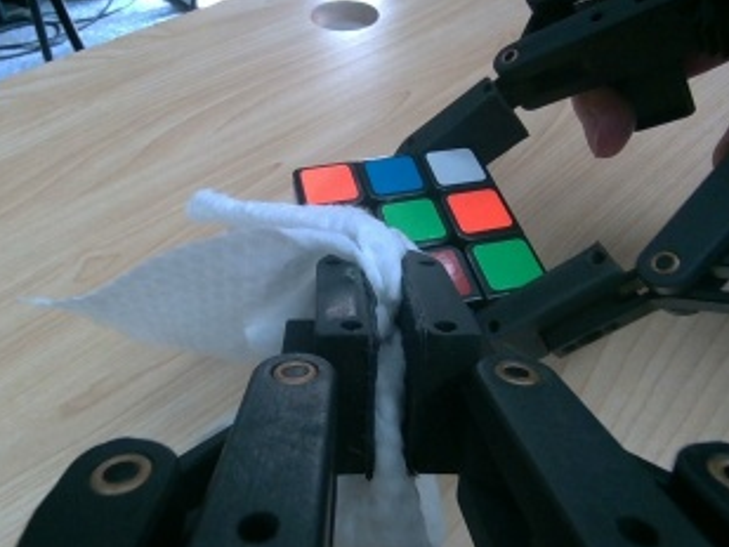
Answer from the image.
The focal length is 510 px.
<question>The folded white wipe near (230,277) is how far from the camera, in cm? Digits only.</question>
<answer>11.3</answer>
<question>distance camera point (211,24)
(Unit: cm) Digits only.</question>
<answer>36.3</answer>
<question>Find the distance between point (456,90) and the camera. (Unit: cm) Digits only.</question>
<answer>31.1</answer>
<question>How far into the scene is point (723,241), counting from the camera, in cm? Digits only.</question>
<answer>10.3</answer>
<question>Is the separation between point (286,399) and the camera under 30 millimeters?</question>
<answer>No.</answer>
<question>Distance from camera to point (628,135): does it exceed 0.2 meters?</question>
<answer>No.</answer>
